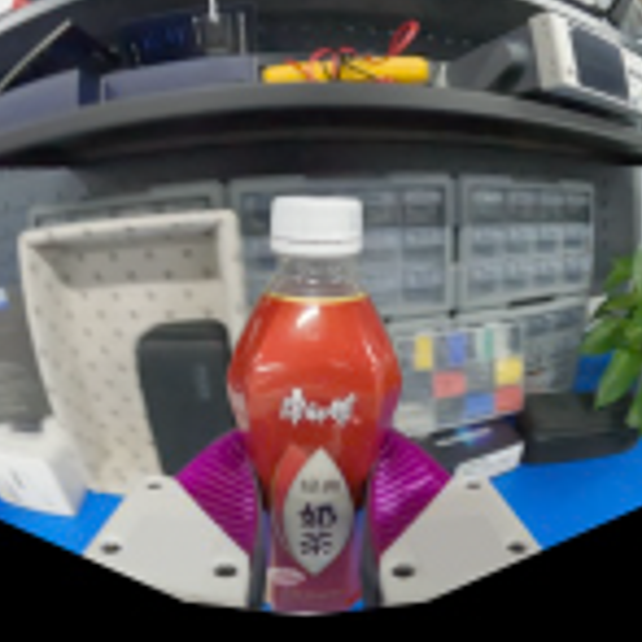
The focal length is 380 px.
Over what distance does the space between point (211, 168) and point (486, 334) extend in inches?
19.13

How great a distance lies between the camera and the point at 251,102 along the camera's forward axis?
264mm

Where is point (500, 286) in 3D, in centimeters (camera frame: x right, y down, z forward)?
(25.8, -4.3, 50.5)

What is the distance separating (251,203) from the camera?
16.64 inches

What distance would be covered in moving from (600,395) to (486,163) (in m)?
0.449

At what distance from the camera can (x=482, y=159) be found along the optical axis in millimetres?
604

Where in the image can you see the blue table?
(626, 482)

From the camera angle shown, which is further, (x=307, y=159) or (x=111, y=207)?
(x=307, y=159)

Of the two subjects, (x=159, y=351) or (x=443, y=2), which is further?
(x=443, y=2)

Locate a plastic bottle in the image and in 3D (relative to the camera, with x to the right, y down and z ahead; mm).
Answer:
(312, 395), at (-2, 19, 95)

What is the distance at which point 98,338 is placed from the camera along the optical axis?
432 mm

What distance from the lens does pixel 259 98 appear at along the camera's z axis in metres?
0.263

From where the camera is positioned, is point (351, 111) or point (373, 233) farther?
point (373, 233)

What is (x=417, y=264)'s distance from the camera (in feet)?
1.566

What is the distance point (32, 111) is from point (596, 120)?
0.642m

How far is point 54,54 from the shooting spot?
0.278 m

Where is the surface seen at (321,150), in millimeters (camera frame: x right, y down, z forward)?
(1, -273, 573)

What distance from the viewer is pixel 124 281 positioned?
1.356 feet

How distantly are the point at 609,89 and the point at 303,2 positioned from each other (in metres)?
0.444
